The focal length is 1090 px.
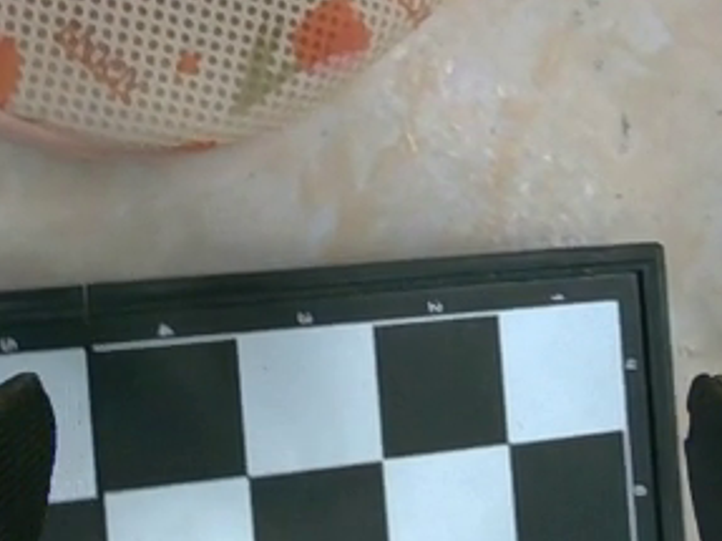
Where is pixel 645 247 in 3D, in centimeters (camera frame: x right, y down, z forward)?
(8.0, -0.6, 30.4)

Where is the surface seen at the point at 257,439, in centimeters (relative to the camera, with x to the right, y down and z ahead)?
(-2.6, 4.2, 27.5)

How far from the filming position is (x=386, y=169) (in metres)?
0.31

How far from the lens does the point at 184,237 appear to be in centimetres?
29.3

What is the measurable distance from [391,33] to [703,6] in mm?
119

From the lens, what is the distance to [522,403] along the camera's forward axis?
0.965ft

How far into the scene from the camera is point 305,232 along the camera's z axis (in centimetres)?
30.1

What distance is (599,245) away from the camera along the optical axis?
301 millimetres

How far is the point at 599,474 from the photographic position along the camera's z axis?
30.0cm

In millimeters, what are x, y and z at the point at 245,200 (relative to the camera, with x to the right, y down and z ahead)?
(-31, -19, 297)

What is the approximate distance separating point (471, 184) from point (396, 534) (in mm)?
101

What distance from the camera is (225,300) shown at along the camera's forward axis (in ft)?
0.90

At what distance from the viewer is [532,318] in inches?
11.64

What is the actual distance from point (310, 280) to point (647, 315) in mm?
97

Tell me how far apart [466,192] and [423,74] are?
3.6 cm

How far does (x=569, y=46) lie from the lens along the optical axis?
0.32 metres
